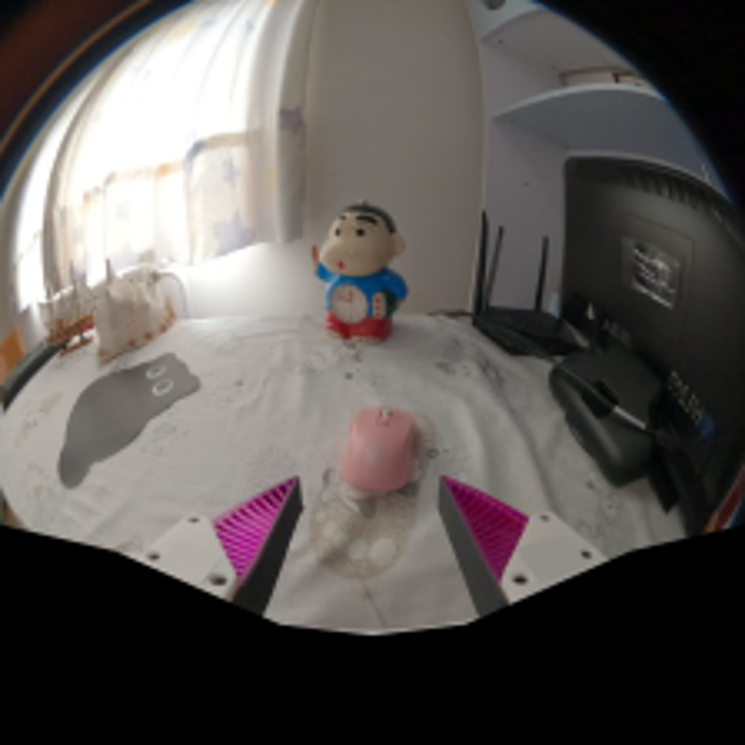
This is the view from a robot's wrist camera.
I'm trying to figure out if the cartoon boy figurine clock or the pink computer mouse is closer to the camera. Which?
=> pink computer mouse
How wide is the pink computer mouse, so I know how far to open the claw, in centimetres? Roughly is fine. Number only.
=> 6
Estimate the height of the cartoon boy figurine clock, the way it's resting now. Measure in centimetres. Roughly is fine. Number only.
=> 20
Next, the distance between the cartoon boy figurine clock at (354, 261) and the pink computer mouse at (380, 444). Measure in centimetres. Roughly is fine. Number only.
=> 27
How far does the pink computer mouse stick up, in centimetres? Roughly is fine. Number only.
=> 3
